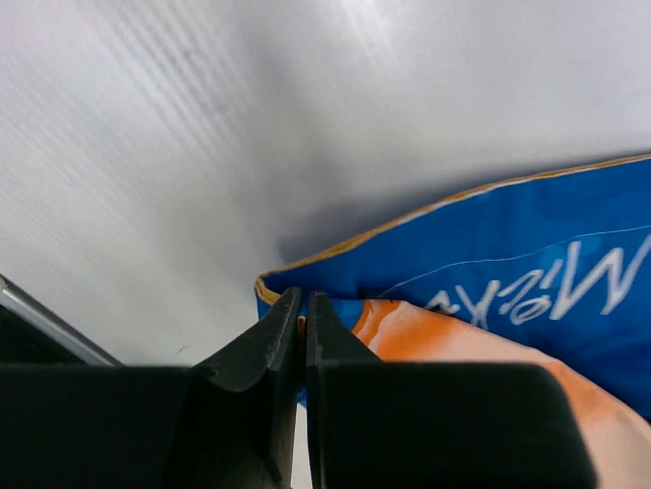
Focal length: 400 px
Q1. How much further from the lens than pixel (287, 151) is pixel (639, 220)? Round it. Reply in plain English.
A1. That's about 3 centimeters.

Q2. Of pixel (227, 328) and pixel (349, 133), which has the smaller depth? Reply in plain English.
A2. Pixel (349, 133), it seems.

Q3. Which of pixel (457, 318) and pixel (366, 118) is the camera farther from? Reply in plain English.
A3. Pixel (457, 318), it's more distant.

Q4. Give me the direct distance from pixel (457, 318) to pixel (227, 328). Round it. Reply in plain English.
A4. Close to 12 centimeters.

